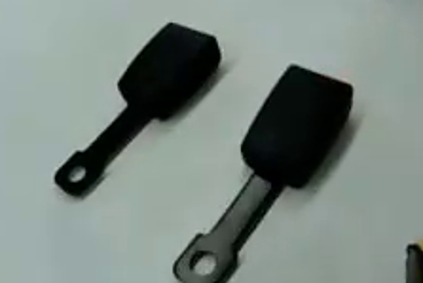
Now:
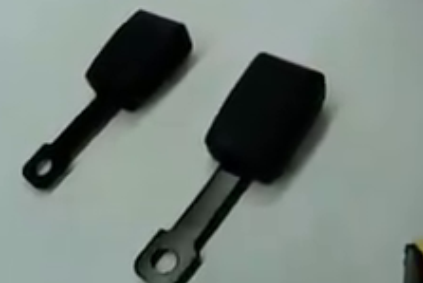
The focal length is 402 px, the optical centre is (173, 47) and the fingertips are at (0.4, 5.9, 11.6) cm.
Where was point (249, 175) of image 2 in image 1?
[281, 181]
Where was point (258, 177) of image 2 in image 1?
[290, 183]
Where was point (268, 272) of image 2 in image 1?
[302, 274]
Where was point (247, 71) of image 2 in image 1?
[279, 81]
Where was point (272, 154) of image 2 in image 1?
[305, 160]
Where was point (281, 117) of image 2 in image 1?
[313, 125]
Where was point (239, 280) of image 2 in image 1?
[277, 282]
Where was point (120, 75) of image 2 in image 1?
[151, 85]
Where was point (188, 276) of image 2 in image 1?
[226, 278]
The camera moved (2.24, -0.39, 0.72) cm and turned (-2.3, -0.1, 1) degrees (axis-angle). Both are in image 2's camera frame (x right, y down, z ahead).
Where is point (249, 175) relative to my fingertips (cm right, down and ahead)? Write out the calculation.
Same point in image 1: (281, 181)
Lens distortion: too large to triangulate
Estimated depth ≈ 21.5 cm
Right of the camera ≈ 4.2 cm
Down from the camera ≈ 7.2 cm
From the fingertips = (right, down, depth) - fingertips = (4.2, 7.2, 21.5) - (0.4, 5.9, 11.6) = (3.8, 1.3, 9.9) cm
Would closing now pinch that exact spot? no
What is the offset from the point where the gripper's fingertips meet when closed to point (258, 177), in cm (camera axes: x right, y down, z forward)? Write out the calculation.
Same point in image 1: (290, 183)
Lens distortion: too large to triangulate
Estimated depth ≈ 21.3 cm
Right of the camera ≈ 4.8 cm
Down from the camera ≈ 7.3 cm
From the fingertips = (right, down, depth) - fingertips = (4.8, 7.3, 21.3) - (0.4, 5.9, 11.6) = (4.4, 1.4, 9.7) cm
Would closing now pinch that exact spot? no
